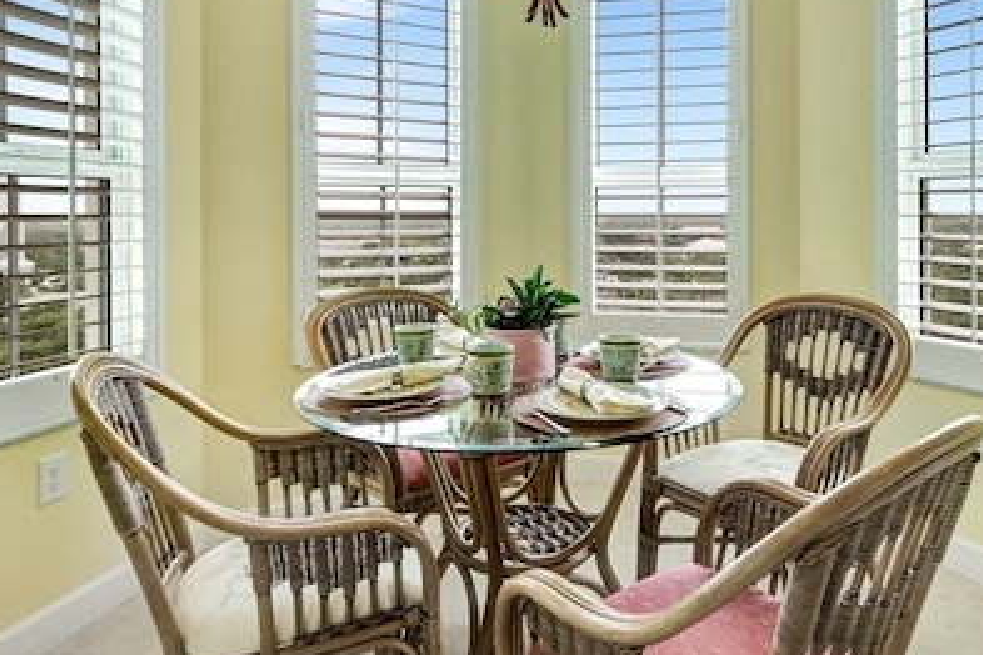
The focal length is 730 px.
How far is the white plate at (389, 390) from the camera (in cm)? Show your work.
Edge pixels: (319, 395), (445, 388)
True size ≈ 29.9 cm
Size in the image = sqrt((445 - 319)^2 + (395 - 388)^2) = 126 px
Depth = focal length * true size / size in the image = 730 * 29.9 / 126 = 173.2 cm
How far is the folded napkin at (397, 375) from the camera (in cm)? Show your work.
Edge pixels: (319, 388), (458, 368)
True size ≈ 34.3 cm
Size in the image = sqrt((458 - 319)^2 + (388 - 368)^2) = 140 px
Depth = focal length * true size / size in the image = 730 * 34.3 / 140 = 178.8 cm
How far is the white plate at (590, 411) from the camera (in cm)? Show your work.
Edge pixels: (534, 403), (666, 404)
True size ≈ 28.7 cm
Size in the image = sqrt((666 - 534)^2 + (404 - 403)^2) = 132 px
Depth = focal length * true size / size in the image = 730 * 28.7 / 132 = 158.7 cm
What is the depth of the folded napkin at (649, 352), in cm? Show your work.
Edge pixels: (578, 355), (680, 350)
True size ≈ 29.9 cm
Size in the image = sqrt((680 - 578)^2 + (355 - 350)^2) = 102 px
Depth = focal length * true size / size in the image = 730 * 29.9 / 102 = 214.0 cm
